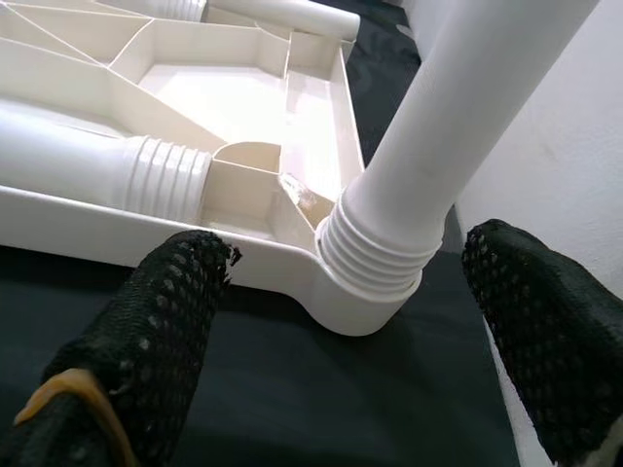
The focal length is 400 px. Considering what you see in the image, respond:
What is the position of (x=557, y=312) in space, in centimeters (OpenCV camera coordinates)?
(4.0, 1.4, 6.4)

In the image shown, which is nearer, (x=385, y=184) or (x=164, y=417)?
(x=164, y=417)

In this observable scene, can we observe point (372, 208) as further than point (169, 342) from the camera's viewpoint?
Yes

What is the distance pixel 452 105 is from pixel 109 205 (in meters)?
0.132

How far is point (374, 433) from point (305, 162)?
17.8 centimetres

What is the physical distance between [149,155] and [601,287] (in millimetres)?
153

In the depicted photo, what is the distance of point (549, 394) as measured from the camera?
6.7cm

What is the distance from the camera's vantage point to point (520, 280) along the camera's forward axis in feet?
0.242

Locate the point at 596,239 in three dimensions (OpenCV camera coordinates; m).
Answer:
(0.118, 0.004, 0.163)

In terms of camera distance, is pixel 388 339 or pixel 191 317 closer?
pixel 191 317

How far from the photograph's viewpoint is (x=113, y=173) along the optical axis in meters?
0.155

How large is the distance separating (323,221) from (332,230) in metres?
0.017

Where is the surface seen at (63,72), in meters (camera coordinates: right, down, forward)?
(-0.142, -0.090, 0.225)

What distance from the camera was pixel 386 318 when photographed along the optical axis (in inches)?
7.01

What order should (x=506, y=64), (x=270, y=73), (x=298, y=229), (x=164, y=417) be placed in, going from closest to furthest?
1. (x=164, y=417)
2. (x=506, y=64)
3. (x=298, y=229)
4. (x=270, y=73)

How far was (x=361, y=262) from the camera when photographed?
15.4 cm

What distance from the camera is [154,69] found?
0.307 m

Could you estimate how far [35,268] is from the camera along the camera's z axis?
15.8cm

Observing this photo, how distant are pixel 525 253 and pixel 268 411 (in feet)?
0.379

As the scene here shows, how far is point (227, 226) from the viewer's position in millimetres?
203

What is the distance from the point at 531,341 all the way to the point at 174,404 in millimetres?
63

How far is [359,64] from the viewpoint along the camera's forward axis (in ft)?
1.442

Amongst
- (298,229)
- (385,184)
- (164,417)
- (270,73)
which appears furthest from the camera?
(270,73)
